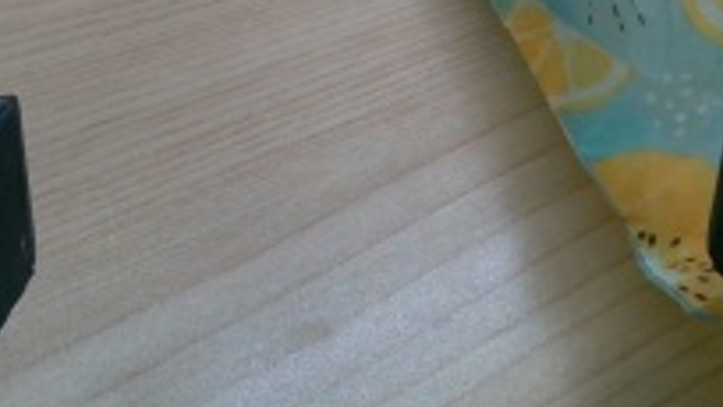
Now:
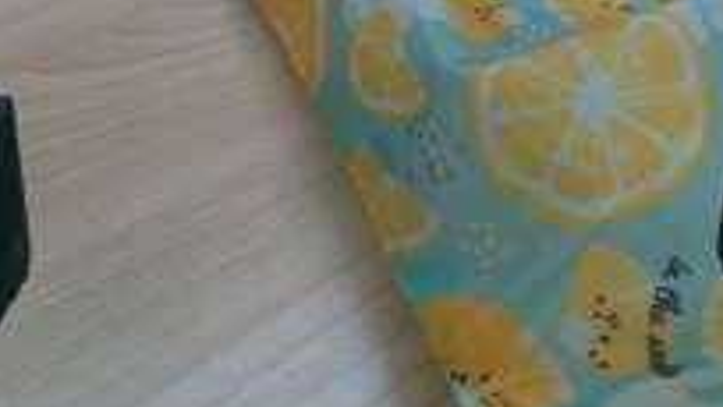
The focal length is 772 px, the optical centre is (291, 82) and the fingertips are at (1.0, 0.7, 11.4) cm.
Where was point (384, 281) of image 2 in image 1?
[541, 142]
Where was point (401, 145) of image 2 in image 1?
out of view
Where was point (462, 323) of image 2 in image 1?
[652, 180]
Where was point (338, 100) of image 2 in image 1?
out of view
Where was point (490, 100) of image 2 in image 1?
out of view
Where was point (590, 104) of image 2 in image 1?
out of view
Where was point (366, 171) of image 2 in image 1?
[530, 21]
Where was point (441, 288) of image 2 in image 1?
[623, 143]
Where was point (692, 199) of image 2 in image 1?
out of view
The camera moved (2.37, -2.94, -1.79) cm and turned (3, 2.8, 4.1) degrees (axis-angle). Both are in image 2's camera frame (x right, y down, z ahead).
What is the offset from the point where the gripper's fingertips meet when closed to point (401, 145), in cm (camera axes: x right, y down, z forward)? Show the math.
Match in image 1: out of view, so can't triangulate
Depth ~ 17.9 cm
Right of the camera = (x - centre x) * depth / focal length = (401 - 291) * 17.9 / 772 = 2.6 cm
Down from the camera = (y - centre y) * depth / focal length = (145 - 82) * 17.9 / 772 = 1.5 cm
Offset = (right, down, depth) - fingertips = (2.6, 1.5, 17.9) - (1.0, 0.7, 11.4) = (1.6, 0.8, 6.5) cm
Between the fingers? no
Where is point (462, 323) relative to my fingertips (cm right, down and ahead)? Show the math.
Match in image 1: (652, 180)
Lens distortion: small
With the camera's turn undone = (652, 180) rotated by (-3, -2.8, -4.1) degrees = (617, 194)
Disparity in x = 617 - 462 = 155 px
Pixels from centre = 617 - 291 = 326 px
Depth = (focal length * move right - pixels from centre * move ahead) / disparity = (772 * 2.37 - 326 * (-1.79)) / 155 = (1829.64 - (-583.54)) / 155 = 2413.18 / 155 = 15.6 cm
Right of the camera = (x - centre x) * depth / focal length = (462 - 291) * 15.6 / 772 = 3.5 cm
Down from the camera = (y - centre y) * depth / focal length = (323 - 82) * 15.6 / 772 = 4.9 cm
Offset = (right, down, depth) - fingertips = (3.5, 4.9, 15.6) - (1.0, 0.7, 11.4) = (2.5, 4.2, 4.2) cm
Between the fingers? no
